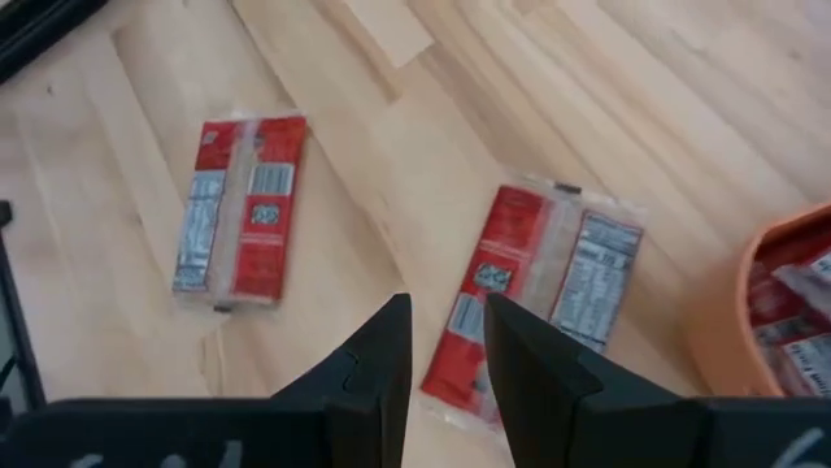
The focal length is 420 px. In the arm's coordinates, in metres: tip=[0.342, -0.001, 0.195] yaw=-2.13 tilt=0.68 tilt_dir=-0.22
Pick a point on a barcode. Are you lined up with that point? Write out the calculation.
Barcode: pixel (273, 177)
Going straight down, the gripper lands at: (501, 339)
Offset right in the image ≈ -0.184 m
Offset up in the image ≈ 0.135 m
Image right, in the arm's axes = (cos(yaw), sin(yaw)) = (cos(-2.13), sin(-2.13)) = (-0.531, -0.848)
Image up, in the arm's axes = (-sin(yaw), cos(yaw)) = (0.848, -0.531)
Move = offset right * image right + offset up * image up = -0.184 * (-0.531, -0.848) + 0.135 * (0.848, -0.531) = (0.212, 0.084) m
Goal = tip + move = (0.342, -0.001) + (0.212, 0.084) = (0.554, 0.083) m
Length of the move = sqrt(0.212^2 + 0.084^2) = 0.228 m
Lined up (within 0.02 m)? 0.228 >= 0.02, so no
